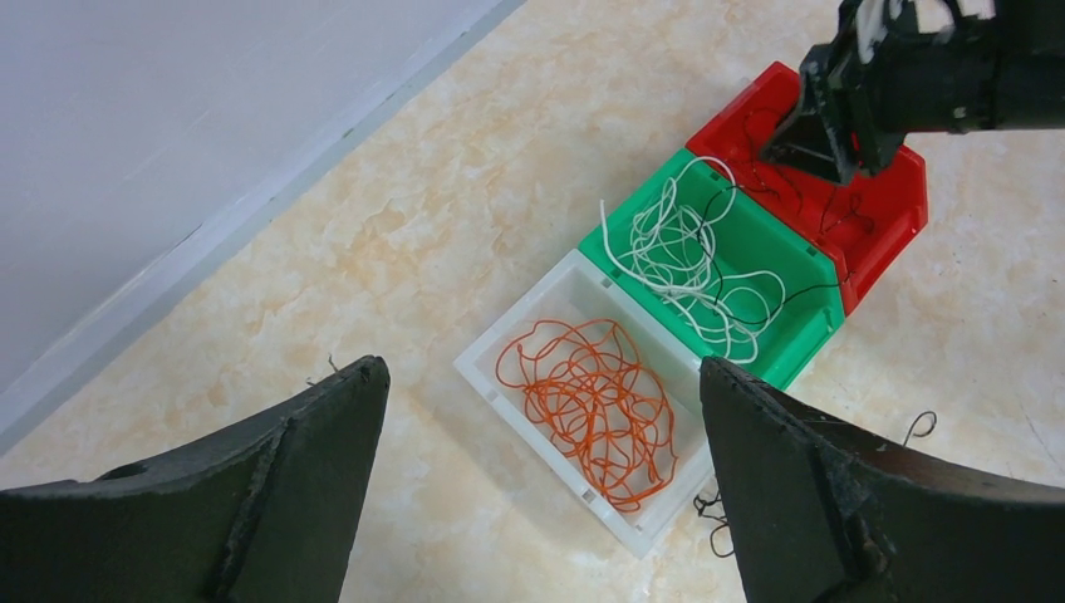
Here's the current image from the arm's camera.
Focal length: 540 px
How far should the jaws open to grab the white translucent bin seen at (574, 295) in centimeters? Return JSON. -> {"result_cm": 11.8}
Work out how far the white translucent bin seen at (574, 295) is from the green plastic bin seen at (760, 245). In centimeters, please. Return JSON. -> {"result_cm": 14.7}
Estimate how far from the lens the green plastic bin seen at (760, 245) is. In centimeters, please. Return JSON. -> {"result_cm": 41.1}
How long is it, the white translucent bin seen at (574, 295) in centimeters? Return JSON. -> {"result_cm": 18.0}
Camera-to-white translucent bin seen at (574, 295) range in centimeters? Return JSON. -> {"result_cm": 40.6}
